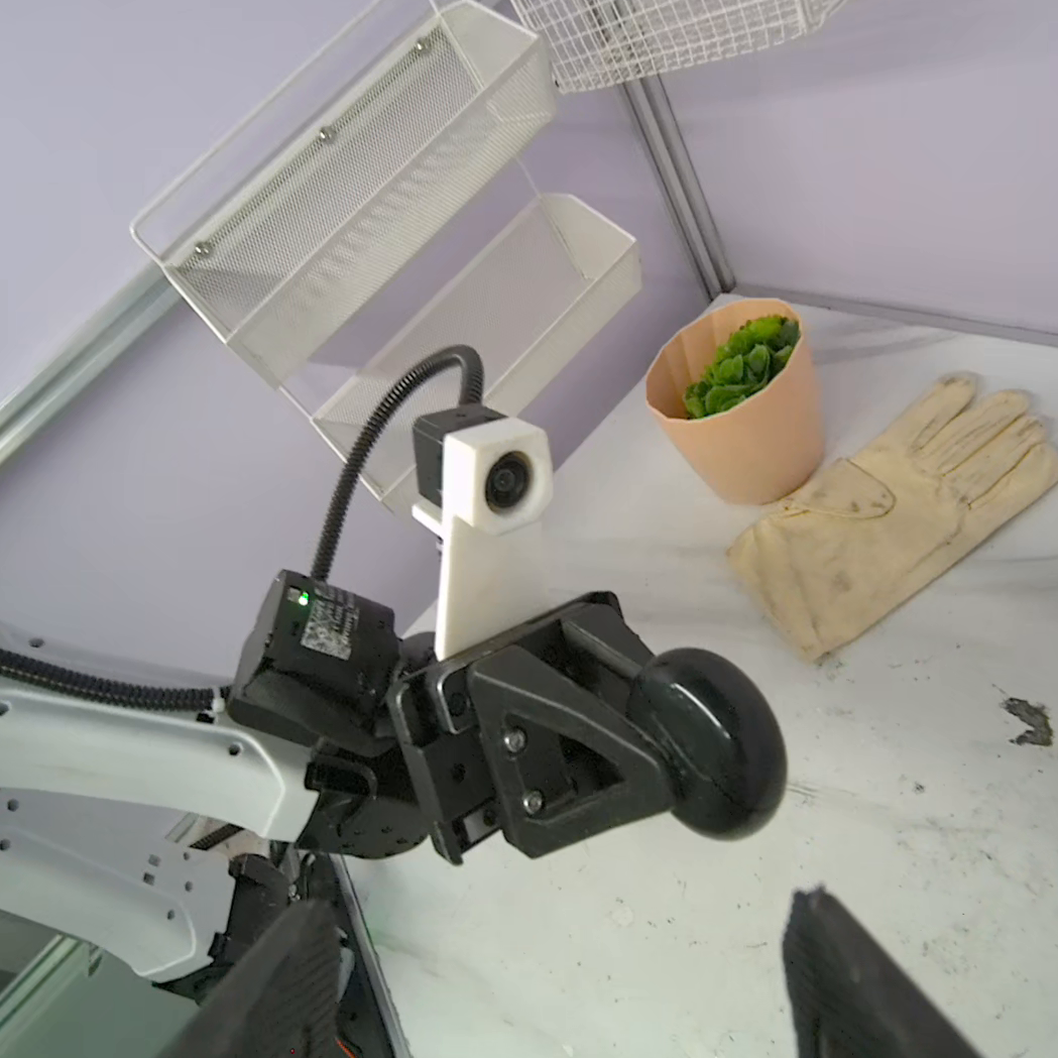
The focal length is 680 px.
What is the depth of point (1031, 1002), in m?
0.335
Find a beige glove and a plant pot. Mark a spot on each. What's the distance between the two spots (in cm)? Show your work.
Beige glove: at (898, 508), depth ≈ 52.5 cm
Plant pot: at (756, 450), depth ≈ 54.8 cm
Offset across the image ≈ 11.2 cm
Depth offset = 54.8 − 52.5 = 2.3 cm
Total distance = √(offset across the image² + depth offset²) = √(11.2² + 2.3²) = 11.4 cm
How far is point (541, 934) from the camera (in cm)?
48.4
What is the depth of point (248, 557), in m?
0.706
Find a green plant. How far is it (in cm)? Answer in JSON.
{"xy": [756, 349], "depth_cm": 53.3}
